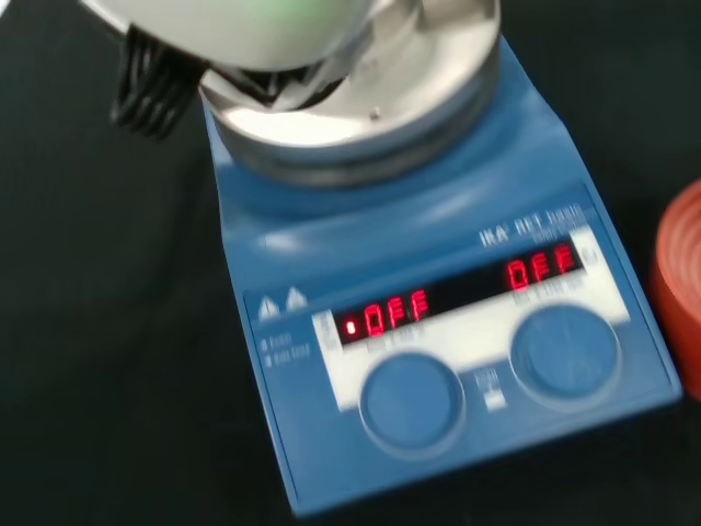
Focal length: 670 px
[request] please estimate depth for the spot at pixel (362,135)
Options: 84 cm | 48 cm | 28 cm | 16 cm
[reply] 28 cm
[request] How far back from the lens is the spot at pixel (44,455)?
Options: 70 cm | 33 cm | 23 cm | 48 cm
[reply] 33 cm
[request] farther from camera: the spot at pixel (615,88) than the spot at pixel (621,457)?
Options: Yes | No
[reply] Yes
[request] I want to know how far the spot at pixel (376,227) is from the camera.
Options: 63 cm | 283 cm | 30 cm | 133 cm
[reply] 30 cm
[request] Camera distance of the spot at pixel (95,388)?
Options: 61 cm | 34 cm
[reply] 34 cm
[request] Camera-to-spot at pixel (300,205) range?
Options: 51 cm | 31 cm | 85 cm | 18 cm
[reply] 31 cm
